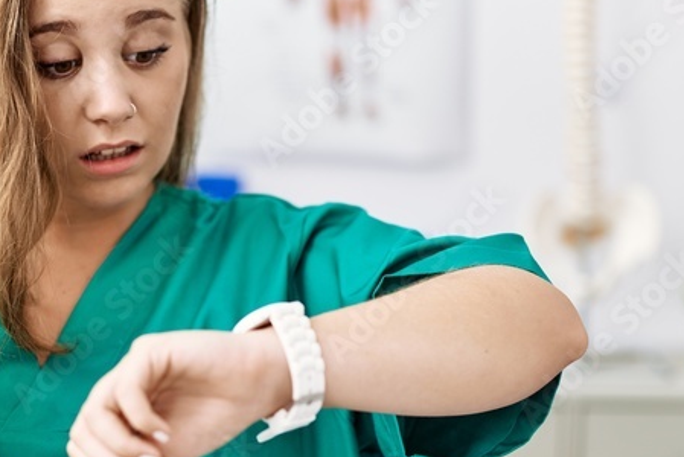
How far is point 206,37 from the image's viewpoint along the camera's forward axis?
1.00 m

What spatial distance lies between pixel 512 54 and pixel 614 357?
660mm

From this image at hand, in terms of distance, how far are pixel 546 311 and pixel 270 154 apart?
76.4 inches

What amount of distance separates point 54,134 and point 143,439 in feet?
0.91

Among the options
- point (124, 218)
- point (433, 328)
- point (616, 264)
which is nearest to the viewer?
point (433, 328)

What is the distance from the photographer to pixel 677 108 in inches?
109

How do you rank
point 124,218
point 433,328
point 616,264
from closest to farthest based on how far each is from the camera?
point 433,328
point 124,218
point 616,264

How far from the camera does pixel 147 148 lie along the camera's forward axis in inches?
34.6

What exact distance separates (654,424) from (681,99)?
0.72 m

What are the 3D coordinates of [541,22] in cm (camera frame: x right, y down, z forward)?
(41, -42, 272)

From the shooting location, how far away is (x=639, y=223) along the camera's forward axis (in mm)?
2573

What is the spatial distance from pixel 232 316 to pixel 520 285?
22cm

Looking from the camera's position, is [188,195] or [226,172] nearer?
[188,195]

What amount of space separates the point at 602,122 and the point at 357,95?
1.70 ft

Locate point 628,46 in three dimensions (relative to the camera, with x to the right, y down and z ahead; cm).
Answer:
(59, -37, 273)

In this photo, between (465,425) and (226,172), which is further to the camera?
(226,172)

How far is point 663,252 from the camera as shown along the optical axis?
2.77 m

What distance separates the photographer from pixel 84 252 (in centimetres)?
93

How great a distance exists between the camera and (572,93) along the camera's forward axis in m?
2.49

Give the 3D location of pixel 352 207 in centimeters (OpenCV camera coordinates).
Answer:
(1, -1, 95)

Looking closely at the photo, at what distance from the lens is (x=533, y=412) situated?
0.85 metres

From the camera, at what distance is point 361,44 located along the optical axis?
2698 millimetres

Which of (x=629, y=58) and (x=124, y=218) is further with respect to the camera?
(x=629, y=58)
